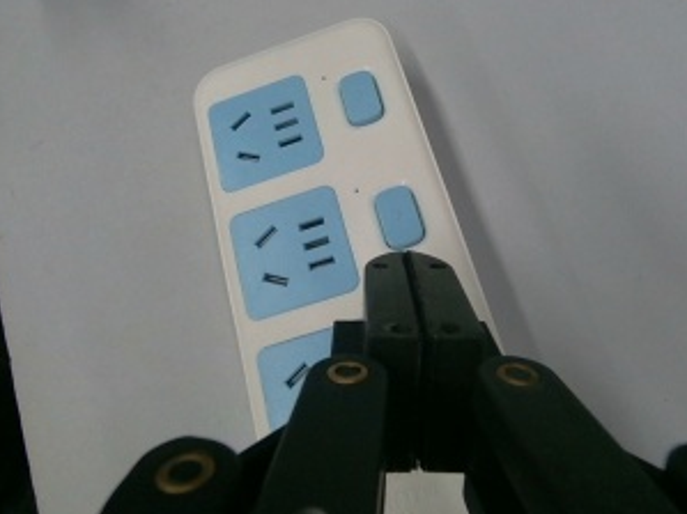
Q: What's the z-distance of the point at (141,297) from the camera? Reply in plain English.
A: The depth at the point at (141,297) is 18.6 cm.
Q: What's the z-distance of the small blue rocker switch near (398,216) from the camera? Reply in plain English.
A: The depth at the small blue rocker switch near (398,216) is 14.1 cm.
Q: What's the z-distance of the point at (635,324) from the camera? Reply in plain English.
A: The depth at the point at (635,324) is 14.7 cm.
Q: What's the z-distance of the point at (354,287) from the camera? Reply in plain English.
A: The depth at the point at (354,287) is 13.8 cm.
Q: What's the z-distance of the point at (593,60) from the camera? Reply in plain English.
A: The depth at the point at (593,60) is 17.3 cm.
